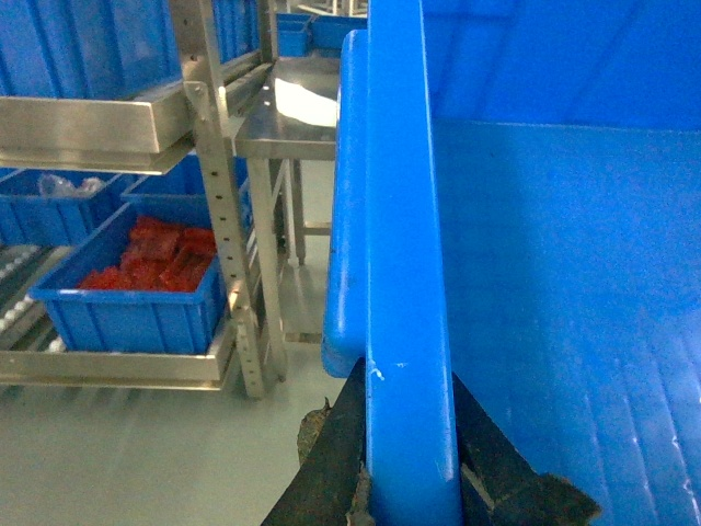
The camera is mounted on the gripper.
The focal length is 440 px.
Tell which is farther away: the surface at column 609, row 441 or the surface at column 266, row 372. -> the surface at column 266, row 372
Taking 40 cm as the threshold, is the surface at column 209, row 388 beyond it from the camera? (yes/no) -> yes
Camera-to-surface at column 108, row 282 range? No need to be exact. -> approx. 100 cm
